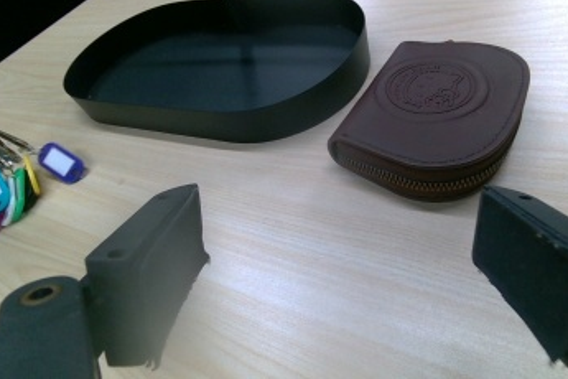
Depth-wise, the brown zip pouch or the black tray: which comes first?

The brown zip pouch

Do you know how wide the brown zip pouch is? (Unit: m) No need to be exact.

0.08 m

